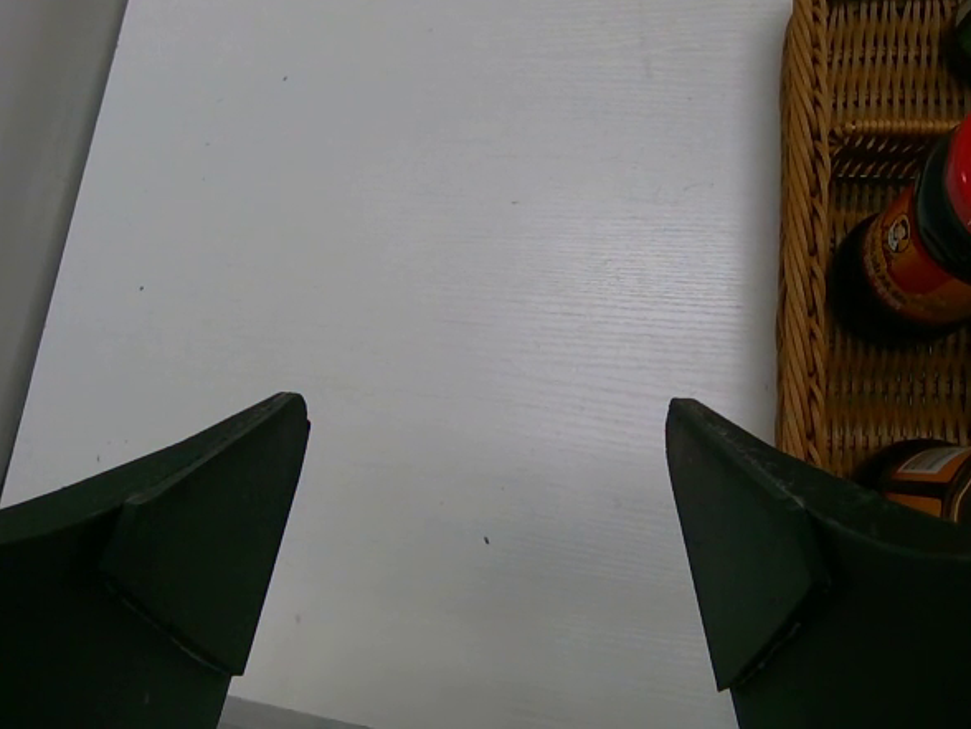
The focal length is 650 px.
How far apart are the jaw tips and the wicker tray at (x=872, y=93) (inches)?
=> 12.6 inches
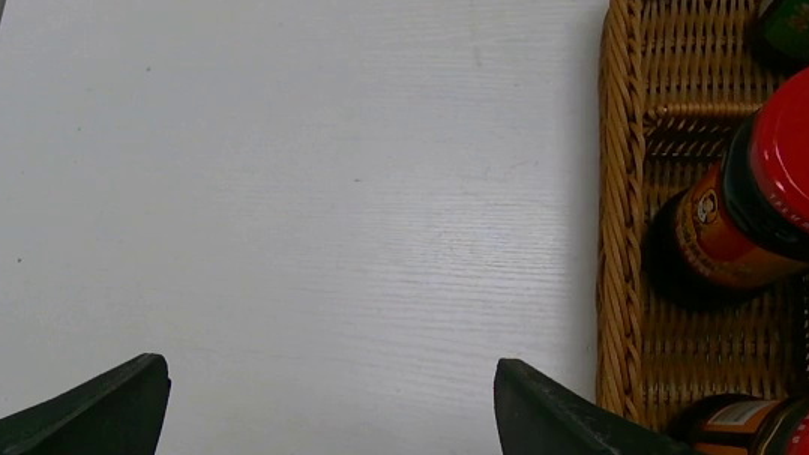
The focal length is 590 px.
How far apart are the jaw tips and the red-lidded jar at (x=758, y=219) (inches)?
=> 6.9 inches
